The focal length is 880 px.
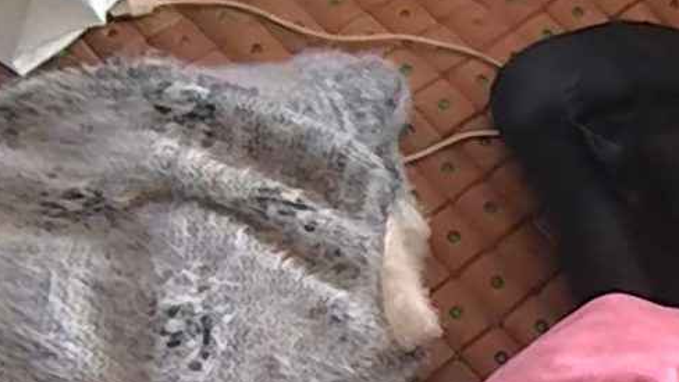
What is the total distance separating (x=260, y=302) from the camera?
0.436m

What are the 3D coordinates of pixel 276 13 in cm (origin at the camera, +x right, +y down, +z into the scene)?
(-4.0, -11.8, 61.0)

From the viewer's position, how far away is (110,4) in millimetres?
600

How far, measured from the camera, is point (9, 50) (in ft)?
1.907

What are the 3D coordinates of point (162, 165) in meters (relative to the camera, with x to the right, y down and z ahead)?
(-0.087, -0.012, 0.461)

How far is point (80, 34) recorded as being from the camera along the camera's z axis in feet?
1.941

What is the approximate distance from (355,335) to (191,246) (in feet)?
0.302

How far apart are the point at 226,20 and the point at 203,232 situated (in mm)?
207

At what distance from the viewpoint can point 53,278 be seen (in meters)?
0.450

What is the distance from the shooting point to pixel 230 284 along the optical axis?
437 millimetres

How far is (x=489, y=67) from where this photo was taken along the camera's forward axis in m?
0.580

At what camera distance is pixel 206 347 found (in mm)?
425

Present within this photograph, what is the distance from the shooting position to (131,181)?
46.2 centimetres

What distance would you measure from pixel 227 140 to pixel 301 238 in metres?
0.066

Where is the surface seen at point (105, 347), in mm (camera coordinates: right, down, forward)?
(-111, 76, 436)

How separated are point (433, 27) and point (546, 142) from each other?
151mm

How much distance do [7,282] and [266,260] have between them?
0.125 metres

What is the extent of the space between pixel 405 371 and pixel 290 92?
16.7cm
